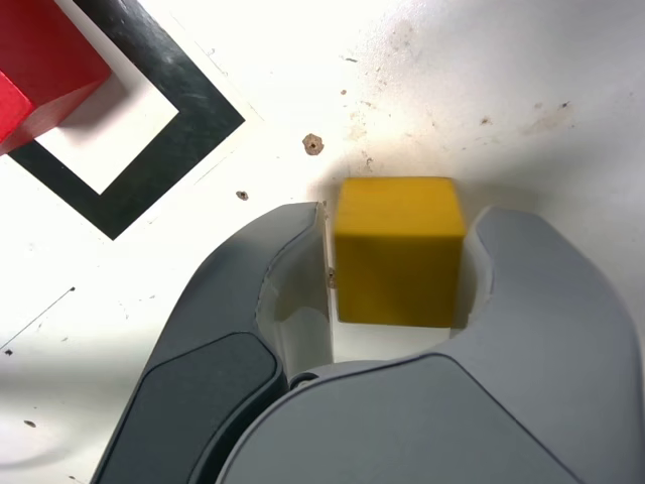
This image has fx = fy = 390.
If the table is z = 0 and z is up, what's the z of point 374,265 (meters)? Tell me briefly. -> Point 374,265 is 0.047 meters above the table.
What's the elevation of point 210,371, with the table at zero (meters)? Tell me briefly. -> Point 210,371 is 0.099 meters above the table.
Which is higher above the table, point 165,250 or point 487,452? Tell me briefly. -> The one that's higher is point 487,452.
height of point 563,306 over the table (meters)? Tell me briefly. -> Relative to the table, the height of point 563,306 is 0.082 meters.
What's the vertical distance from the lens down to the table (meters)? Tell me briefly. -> The lens's height over the table is 0.139 meters.
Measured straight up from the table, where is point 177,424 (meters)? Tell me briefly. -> Point 177,424 is 0.109 meters above the table.
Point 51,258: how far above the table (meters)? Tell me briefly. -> Point 51,258 is 0.000 meters above the table.
